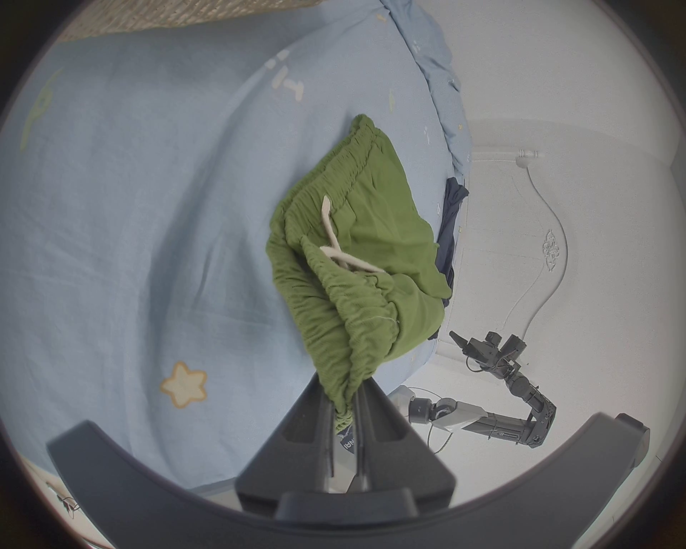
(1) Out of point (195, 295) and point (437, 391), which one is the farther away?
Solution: point (437, 391)
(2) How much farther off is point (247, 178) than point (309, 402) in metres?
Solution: 0.046
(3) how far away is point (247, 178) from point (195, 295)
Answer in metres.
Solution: 0.083
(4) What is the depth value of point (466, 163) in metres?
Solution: 0.698
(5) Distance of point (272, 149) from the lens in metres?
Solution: 0.116
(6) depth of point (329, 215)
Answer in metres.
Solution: 0.146
